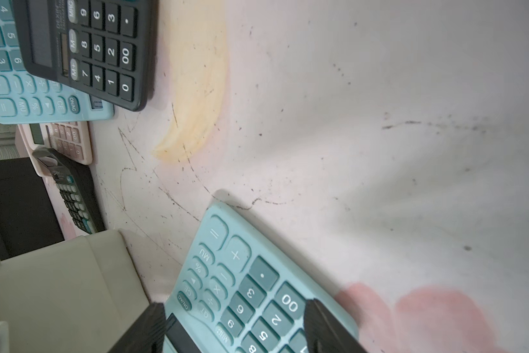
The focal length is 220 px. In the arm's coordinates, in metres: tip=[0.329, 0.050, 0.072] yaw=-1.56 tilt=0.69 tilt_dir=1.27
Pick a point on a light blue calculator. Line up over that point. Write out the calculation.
Light blue calculator: at (234, 305)
Going straight down, the gripper lands at: (288, 256)
Error right in the picture ≈ -0.035 m
Error up in the picture ≈ -0.047 m
Picture right, in the arm's axes = (cos(yaw), sin(yaw)) = (cos(-1.56), sin(-1.56)) = (0.011, -1.000)
Picture up, in the arm's axes = (-sin(yaw), cos(yaw)) = (1.000, 0.011)
Move = error right × picture right + error up × picture up = -0.035 × (0.011, -1.000) + (-0.047) × (1.000, 0.011) = (-0.047, 0.034) m
New position = tip + move = (0.329, 0.050) + (-0.047, 0.034) = (0.282, 0.084) m
Distance to move = √((-0.047)² + 0.034²) = 0.058 m
Lined up before the move (within 0.02 m)? 0.058 ≥ 0.02, so no
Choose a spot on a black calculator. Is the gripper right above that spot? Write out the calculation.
Black calculator: at (86, 42)
Going straight down, the gripper lands at: (288, 256)
Error right in the picture ≈ -0.180 m
Error up in the picture ≈ 0.137 m
Picture right, in the arm's axes = (cos(yaw), sin(yaw)) = (cos(-1.56), sin(-1.56)) = (0.011, -1.000)
Picture up, in the arm's axes = (-sin(yaw), cos(yaw)) = (1.000, 0.011)
Move = error right × picture right + error up × picture up = -0.180 × (0.011, -1.000) + 0.137 × (1.000, 0.011) = (0.135, 0.182) m
New position = tip + move = (0.329, 0.050) + (0.135, 0.182) = (0.464, 0.232) m
Distance to move = √(0.135² + 0.182²) = 0.227 m
Lined up (within 0.02 m)? 0.227 ≥ 0.02, so no
